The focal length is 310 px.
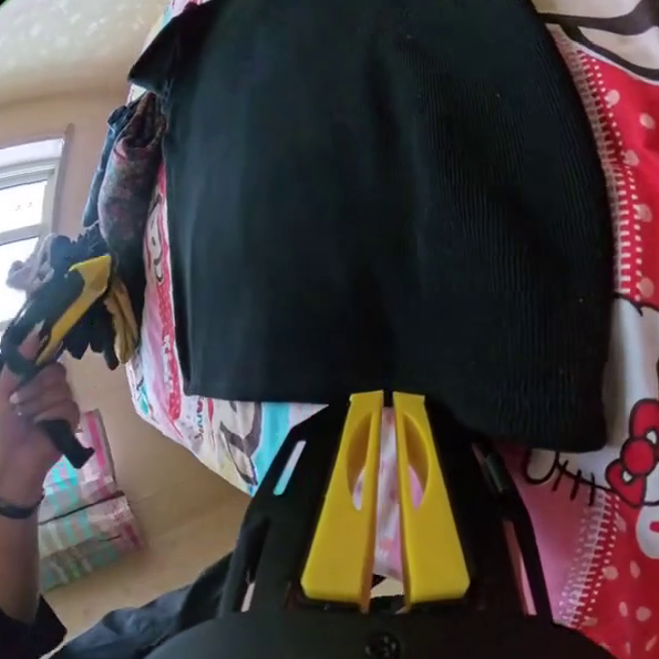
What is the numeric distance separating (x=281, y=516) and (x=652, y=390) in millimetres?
129

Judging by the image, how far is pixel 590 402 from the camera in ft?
0.275

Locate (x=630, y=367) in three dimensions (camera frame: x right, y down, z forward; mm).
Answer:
(105, 6, 76)

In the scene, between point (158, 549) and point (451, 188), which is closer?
point (451, 188)

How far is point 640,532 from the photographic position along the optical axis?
6.2 cm

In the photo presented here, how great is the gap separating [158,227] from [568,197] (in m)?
0.616

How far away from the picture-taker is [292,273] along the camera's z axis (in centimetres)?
20.9

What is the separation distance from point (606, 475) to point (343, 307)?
0.517 feet

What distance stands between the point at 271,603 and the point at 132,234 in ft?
2.626

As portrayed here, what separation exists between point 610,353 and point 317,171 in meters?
0.189

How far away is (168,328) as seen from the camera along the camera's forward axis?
0.543 meters

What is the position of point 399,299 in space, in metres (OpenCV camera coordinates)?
(0.036, -0.016, 0.161)

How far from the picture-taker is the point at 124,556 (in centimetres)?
112.0

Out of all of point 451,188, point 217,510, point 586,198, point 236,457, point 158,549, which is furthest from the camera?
point 217,510

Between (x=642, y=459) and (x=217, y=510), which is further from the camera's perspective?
(x=217, y=510)

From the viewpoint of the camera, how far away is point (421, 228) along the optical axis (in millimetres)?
145

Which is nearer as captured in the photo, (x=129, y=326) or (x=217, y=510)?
(x=129, y=326)

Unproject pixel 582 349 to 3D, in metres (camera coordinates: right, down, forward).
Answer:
(0.090, 0.002, 0.089)

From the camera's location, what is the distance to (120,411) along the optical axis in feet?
4.557

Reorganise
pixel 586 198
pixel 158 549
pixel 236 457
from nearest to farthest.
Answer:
pixel 586 198 → pixel 236 457 → pixel 158 549

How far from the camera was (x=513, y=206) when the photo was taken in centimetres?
11.0

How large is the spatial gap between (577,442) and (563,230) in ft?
0.268

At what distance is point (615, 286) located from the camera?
0.085 meters
